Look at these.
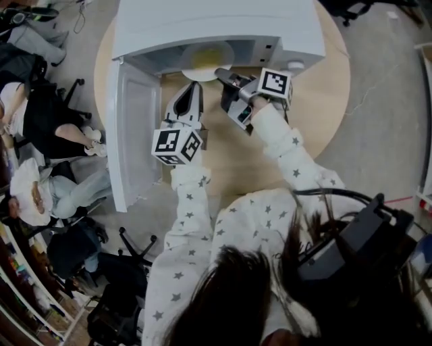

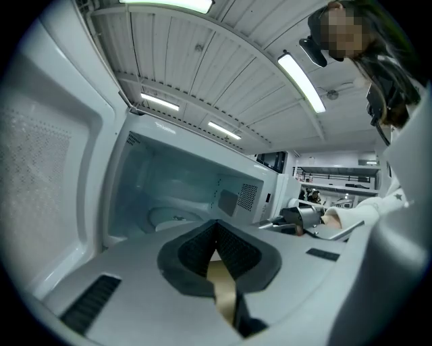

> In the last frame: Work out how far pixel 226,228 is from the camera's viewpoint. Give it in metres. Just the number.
0.084
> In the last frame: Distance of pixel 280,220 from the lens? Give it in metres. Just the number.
0.153
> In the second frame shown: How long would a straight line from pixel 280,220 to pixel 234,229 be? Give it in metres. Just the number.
0.127
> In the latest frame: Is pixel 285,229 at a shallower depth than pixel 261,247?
No.
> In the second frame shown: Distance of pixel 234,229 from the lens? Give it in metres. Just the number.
0.080
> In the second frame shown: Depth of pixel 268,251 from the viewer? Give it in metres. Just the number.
0.049
